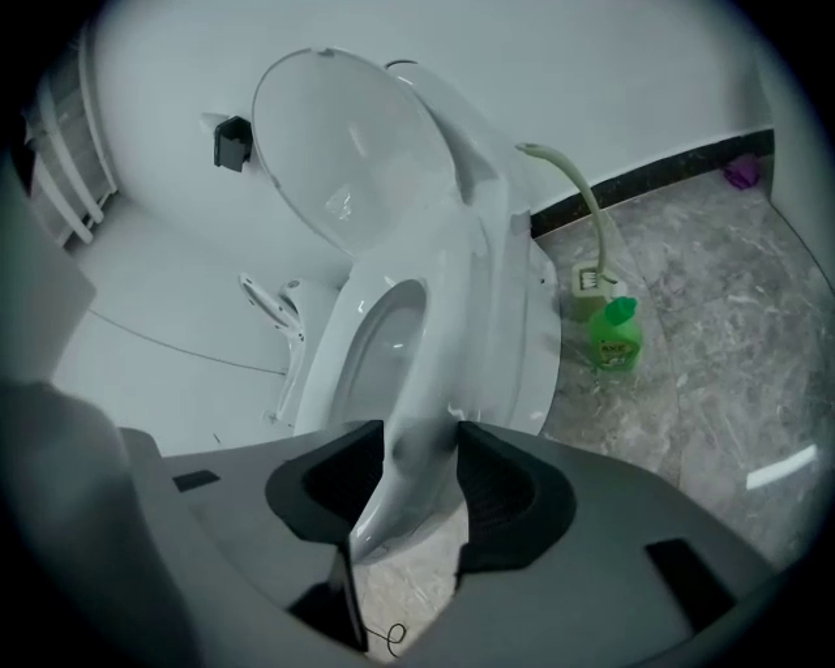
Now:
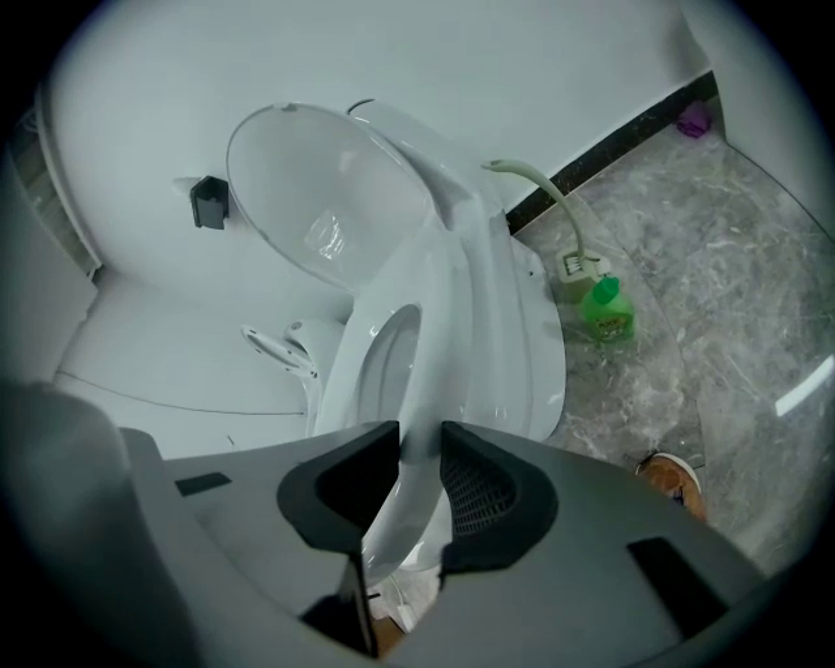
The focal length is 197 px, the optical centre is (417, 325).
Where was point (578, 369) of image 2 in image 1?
[568, 390]
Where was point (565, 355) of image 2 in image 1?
[558, 372]
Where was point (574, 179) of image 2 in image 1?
[608, 197]
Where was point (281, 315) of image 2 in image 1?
[280, 270]
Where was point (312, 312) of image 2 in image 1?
[311, 272]
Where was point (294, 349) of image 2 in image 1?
[286, 306]
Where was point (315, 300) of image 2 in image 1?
[318, 263]
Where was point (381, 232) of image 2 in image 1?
[396, 200]
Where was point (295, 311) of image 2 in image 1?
[295, 268]
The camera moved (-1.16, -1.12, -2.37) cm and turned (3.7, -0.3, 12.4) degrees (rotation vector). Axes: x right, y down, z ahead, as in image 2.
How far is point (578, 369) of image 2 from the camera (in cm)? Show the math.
Match in image 1: (568, 390)
Lens distortion: too large to triangulate
Depth ≈ 38.8 cm
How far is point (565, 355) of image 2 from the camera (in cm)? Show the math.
Match in image 1: (558, 372)
Lens distortion: too large to triangulate
Depth ≈ 42.3 cm
